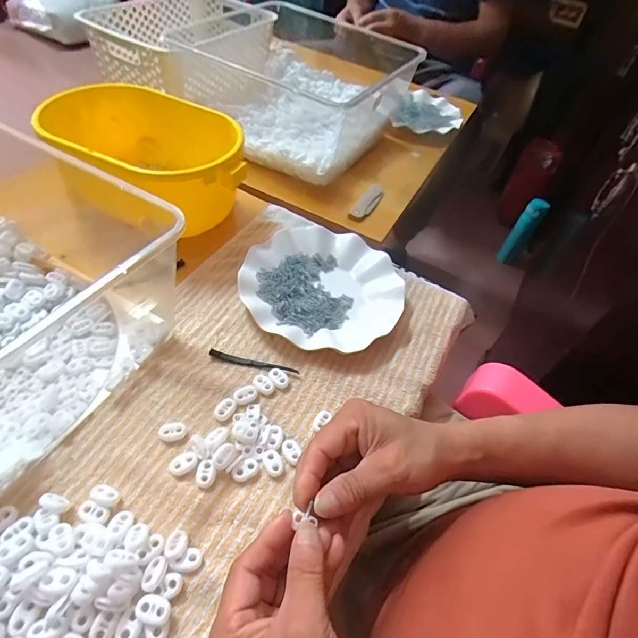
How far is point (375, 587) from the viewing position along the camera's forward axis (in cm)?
33.8

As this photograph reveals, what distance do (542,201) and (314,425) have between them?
4.061ft

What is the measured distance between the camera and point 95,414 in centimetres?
35.3

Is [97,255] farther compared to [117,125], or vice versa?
[117,125]

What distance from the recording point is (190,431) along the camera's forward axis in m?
0.356

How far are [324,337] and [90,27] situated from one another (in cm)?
62.6

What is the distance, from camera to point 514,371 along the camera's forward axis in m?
0.444

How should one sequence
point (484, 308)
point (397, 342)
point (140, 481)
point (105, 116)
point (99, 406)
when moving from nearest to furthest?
point (140, 481), point (99, 406), point (397, 342), point (105, 116), point (484, 308)

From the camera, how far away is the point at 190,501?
317mm

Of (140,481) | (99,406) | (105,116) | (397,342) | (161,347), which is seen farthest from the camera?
(105,116)

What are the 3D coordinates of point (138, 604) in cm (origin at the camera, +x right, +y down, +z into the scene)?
(-11.7, 18.6, 26.2)

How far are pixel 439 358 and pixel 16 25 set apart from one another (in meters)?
2.729

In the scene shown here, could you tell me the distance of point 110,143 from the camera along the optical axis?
0.573 metres

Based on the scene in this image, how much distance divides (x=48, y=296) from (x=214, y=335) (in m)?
0.173

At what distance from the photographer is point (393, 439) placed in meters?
0.297

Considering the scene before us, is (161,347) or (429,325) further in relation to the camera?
(429,325)

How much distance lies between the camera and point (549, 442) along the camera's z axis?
33.9cm

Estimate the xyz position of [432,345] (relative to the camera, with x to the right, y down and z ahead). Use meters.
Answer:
(0.125, 0.030, 0.452)

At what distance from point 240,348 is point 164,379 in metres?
0.079

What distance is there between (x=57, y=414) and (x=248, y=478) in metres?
0.171

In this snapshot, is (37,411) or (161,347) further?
(161,347)

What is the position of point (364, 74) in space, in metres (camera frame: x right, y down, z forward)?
(0.111, -0.598, 1.011)

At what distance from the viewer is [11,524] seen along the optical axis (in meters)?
0.291
